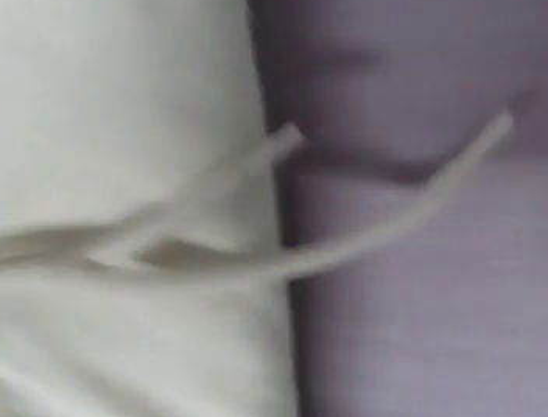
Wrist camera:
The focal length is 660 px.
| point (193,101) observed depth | 0.131 meters |
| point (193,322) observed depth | 0.140 meters |
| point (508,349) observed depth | 0.142 meters |
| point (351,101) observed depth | 0.153 meters |
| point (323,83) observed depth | 0.155 meters |
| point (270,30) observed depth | 0.160 meters |
